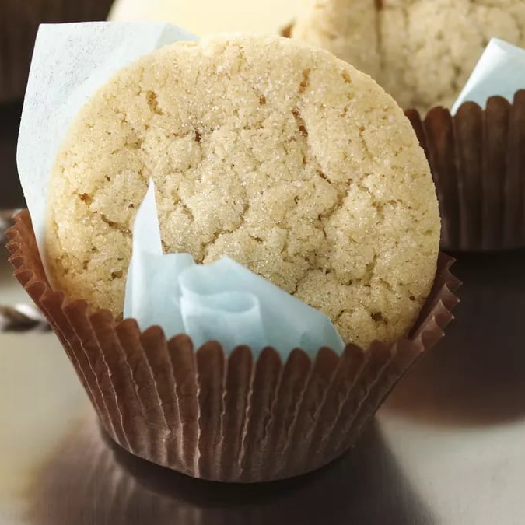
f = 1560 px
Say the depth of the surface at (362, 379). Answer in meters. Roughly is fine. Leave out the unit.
0.24
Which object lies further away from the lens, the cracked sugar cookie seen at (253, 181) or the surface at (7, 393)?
surface at (7, 393)
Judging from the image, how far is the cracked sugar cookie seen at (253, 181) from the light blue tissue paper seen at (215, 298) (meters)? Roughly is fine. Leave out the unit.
0.02
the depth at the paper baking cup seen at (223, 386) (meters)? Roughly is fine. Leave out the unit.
0.23
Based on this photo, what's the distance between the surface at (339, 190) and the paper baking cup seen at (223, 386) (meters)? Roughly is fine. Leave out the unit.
0.04
